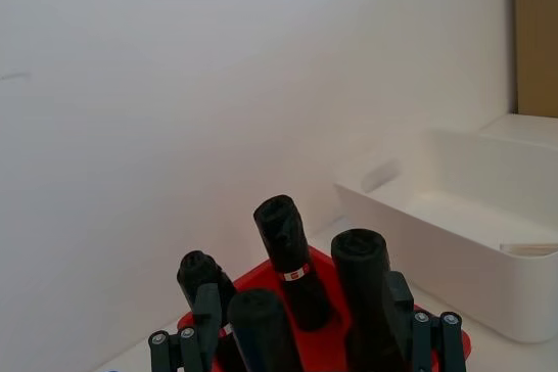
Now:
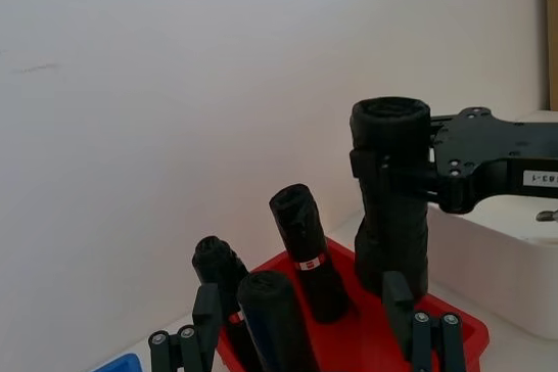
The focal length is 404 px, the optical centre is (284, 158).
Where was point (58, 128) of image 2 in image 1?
[34, 140]
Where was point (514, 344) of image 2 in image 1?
[492, 348]
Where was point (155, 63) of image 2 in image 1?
[135, 73]
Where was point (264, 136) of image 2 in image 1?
[245, 145]
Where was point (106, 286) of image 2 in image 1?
[85, 301]
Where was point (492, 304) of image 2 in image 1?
[470, 309]
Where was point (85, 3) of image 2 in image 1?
[61, 11]
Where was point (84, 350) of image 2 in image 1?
[62, 367]
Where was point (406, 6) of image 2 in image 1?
[383, 15]
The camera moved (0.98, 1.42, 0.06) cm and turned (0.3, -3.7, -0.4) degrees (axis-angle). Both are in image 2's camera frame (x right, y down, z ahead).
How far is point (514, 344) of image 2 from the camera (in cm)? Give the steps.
In image 1: (492, 348)
Lens distortion: small
Without the rotation = (492, 348) rotated by (-0.3, 3.7, 0.4) degrees = (525, 359)
Parallax in y = 359 − 344 = 15 px
Pixels from centre = 359 − 158 = 201 px
Depth = (focal length × move down − pixels from centre × move ahead) ÷ parallax = (404 × 1.42 − 201 × 0.06) ÷ 15 = (573.68 − 12.06) ÷ 15 = 561.62 ÷ 15 = 37.4 cm
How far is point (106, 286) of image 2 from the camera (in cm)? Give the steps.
In image 1: (85, 301)
Lens distortion: small
Without the rotation = (85, 301) rotated by (-0.3, 3.7, 0.4) degrees = (115, 298)
Parallax in y = 298 − 286 = 12 px
Pixels from centre = 298 − 158 = 140 px
Depth = (focal length × move down − pixels from centre × move ahead) ÷ parallax = (404 × 1.42 − 140 × 0.06) ÷ 12 = (573.68 − 8.4) ÷ 12 = 565.28 ÷ 12 = 47.1 cm
